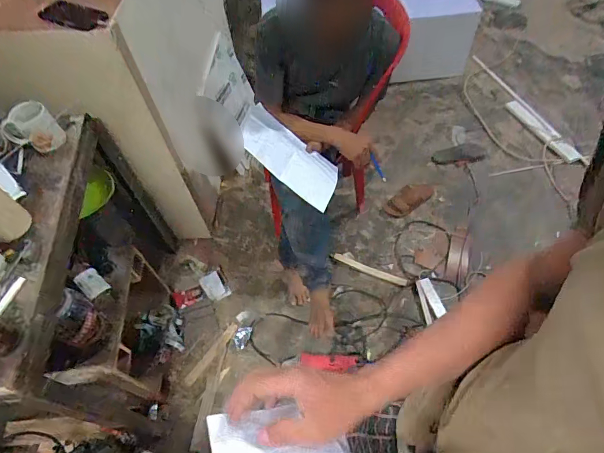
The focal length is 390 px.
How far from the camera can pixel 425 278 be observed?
1.540 meters

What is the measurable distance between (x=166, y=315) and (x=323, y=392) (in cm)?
123.7

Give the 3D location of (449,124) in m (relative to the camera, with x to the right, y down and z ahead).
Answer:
(0.739, -0.504, 1.916)

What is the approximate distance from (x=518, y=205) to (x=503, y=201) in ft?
0.215

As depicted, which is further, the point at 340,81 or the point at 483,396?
the point at 340,81

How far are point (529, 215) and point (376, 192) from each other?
0.675 meters

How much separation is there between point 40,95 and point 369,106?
3.681ft

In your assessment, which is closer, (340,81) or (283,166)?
(283,166)

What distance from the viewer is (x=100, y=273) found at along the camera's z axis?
118.8 cm

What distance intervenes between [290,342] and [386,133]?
3.660ft

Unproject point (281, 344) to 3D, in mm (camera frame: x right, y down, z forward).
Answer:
(-74, 448, 1453)

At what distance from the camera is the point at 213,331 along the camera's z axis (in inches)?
58.76

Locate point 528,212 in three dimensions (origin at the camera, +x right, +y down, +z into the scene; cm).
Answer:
(100.1, -6.0, 165.5)

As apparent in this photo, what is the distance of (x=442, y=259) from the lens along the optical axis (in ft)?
5.234

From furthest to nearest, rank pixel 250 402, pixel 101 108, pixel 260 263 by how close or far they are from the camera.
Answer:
pixel 260 263 → pixel 101 108 → pixel 250 402

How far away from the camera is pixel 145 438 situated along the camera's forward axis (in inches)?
49.00

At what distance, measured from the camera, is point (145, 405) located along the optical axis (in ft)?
4.201

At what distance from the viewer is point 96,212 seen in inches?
48.42

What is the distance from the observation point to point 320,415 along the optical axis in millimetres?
394

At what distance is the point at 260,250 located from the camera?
1685 mm

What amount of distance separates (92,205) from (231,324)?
630 millimetres

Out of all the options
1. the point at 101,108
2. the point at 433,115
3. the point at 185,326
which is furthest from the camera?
the point at 433,115

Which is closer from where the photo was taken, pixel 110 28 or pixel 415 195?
pixel 110 28
